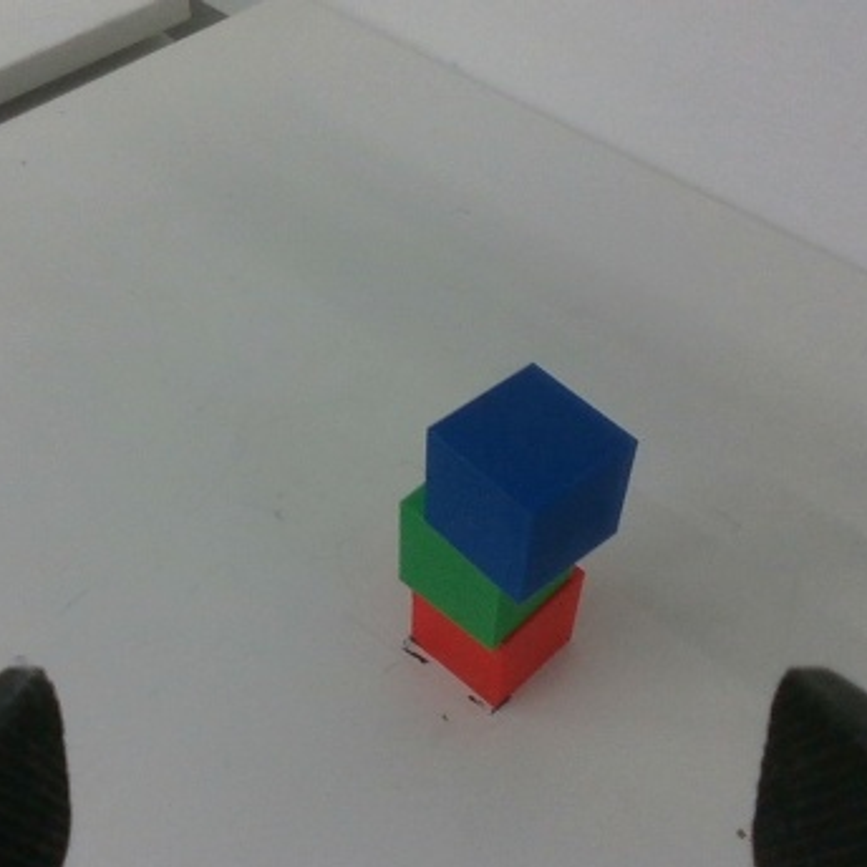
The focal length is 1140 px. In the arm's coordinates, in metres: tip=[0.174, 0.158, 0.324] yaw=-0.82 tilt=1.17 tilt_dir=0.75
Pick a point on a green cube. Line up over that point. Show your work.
Green cube: pixel (439, 570)
Going straight down, the gripper lands: below the image
Gap right in the image ≈ 0.027 m
Gap up in the image ≈ 0.224 m
Image right, in the arm's axes = (cos(yaw), sin(yaw)) = (cos(-0.82), sin(-0.82)) = (0.682, -0.731)
Image up, in the arm's axes = (-sin(yaw), cos(yaw)) = (0.731, 0.682)
Move = gap right × image right + gap up × image up = 0.027 × (0.682, -0.731) + 0.224 × (0.731, 0.682) = (0.182, 0.133) m
New position = tip + move = (0.174, 0.158) + (0.182, 0.133) = (0.356, 0.291) m
Distance to move = √(0.182² + 0.133²) = 0.225 m
Already lined up (within 0.02 m)? 0.225 ≥ 0.02, so no
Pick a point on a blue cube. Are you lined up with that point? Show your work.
Blue cube: pixel (530, 454)
Going straight down, the gripper lands: below the image
Gap right in the image ≈ 0.053 m
Gap up in the image ≈ 0.213 m
Image right, in the arm's axes = (cos(yaw), sin(yaw)) = (cos(-0.82), sin(-0.82)) = (0.682, -0.731)
Image up, in the arm's axes = (-sin(yaw), cos(yaw)) = (0.731, 0.682)
Move = gap right × image right + gap up × image up = 0.053 × (0.682, -0.731) + 0.213 × (0.731, 0.682) = (0.192, 0.107) m
New position = tip + move = (0.174, 0.158) + (0.192, 0.107) = (0.366, 0.265) m
Distance to move = √(0.192² + 0.107²) = 0.220 m
Lined up (within 0.02 m)? 0.220 ≥ 0.02, so no
